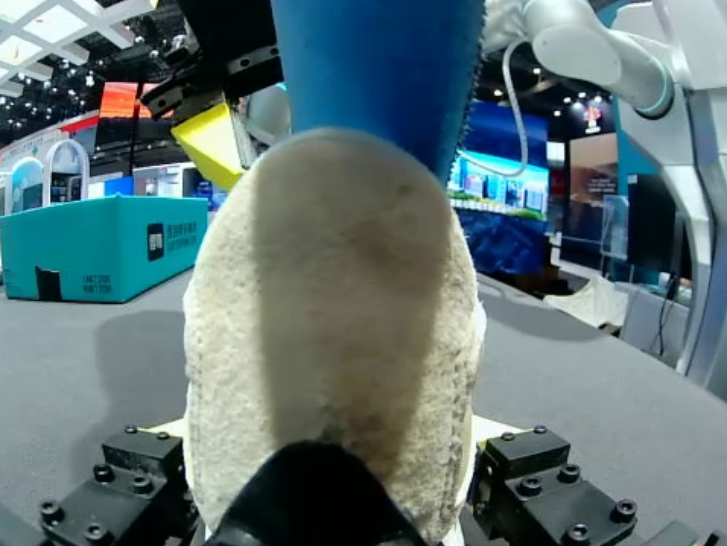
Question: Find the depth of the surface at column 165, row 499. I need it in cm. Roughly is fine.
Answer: 5

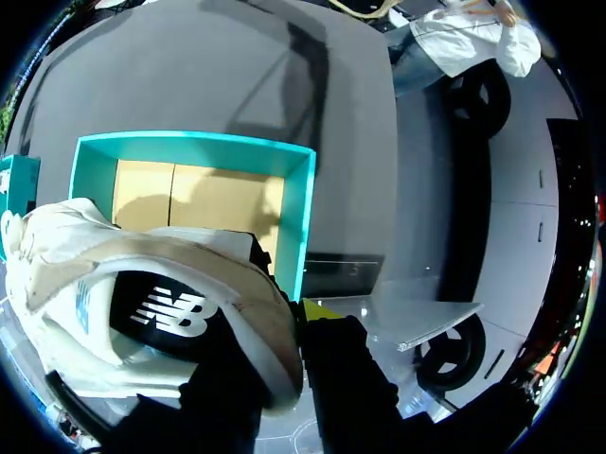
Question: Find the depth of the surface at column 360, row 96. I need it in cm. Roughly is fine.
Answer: 41

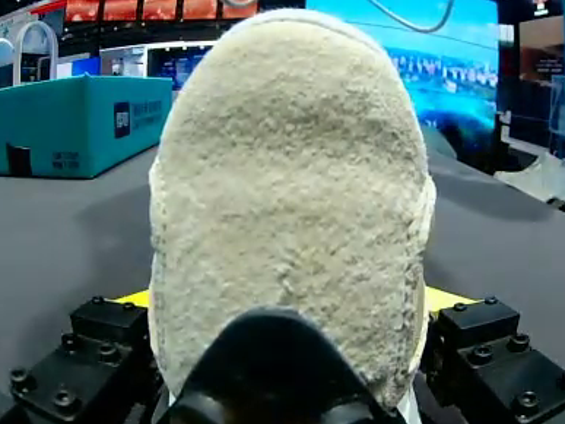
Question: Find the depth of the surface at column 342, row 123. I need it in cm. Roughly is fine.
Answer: 6

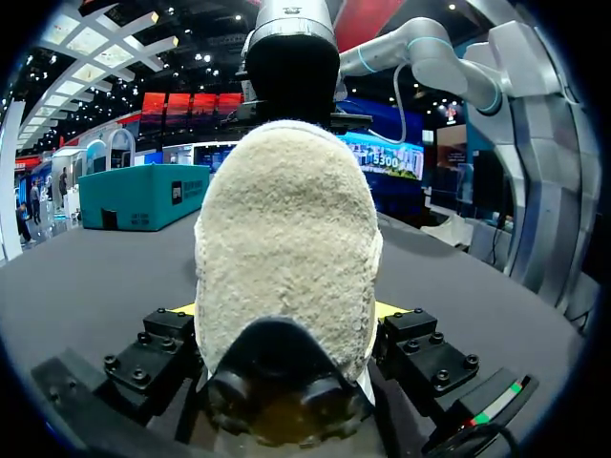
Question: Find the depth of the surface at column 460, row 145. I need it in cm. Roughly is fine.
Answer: 326

